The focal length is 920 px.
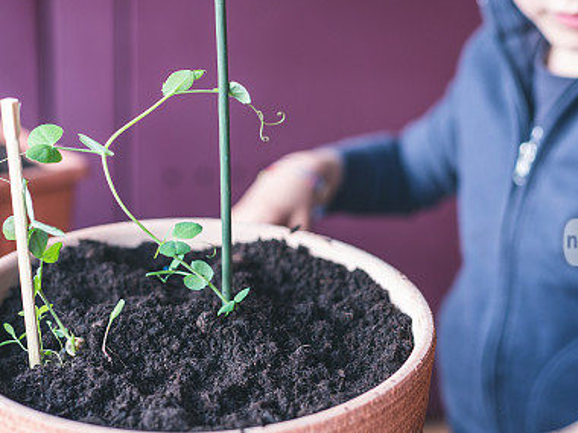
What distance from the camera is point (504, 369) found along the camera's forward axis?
1201mm

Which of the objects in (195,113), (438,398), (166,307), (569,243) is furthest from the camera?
(438,398)

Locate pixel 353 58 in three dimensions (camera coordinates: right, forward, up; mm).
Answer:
(148, 2125, 361)

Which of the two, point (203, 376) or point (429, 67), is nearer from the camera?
point (203, 376)

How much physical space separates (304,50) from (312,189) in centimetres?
98

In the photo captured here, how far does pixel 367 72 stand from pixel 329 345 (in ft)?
5.03

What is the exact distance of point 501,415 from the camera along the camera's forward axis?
123 cm

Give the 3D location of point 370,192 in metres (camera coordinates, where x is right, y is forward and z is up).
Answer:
(0.12, 1.33, 0.03)

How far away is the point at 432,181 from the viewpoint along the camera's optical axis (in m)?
1.38

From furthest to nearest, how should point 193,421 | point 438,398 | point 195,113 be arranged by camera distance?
1. point 438,398
2. point 195,113
3. point 193,421

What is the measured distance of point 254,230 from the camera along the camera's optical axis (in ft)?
2.78

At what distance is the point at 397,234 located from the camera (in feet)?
7.65

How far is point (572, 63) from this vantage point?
118 cm

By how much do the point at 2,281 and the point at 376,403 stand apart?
0.34 m

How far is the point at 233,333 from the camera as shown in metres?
0.68

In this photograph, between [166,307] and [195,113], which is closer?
[166,307]

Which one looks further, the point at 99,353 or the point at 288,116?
the point at 288,116

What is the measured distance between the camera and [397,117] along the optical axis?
2.21 metres

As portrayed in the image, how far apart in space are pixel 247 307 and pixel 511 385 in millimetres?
608

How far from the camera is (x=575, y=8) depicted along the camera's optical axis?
936mm

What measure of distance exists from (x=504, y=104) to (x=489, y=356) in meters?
0.33

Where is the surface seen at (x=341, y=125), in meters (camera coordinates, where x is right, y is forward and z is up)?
(0.12, 2.15, 0.21)

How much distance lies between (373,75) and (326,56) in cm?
13
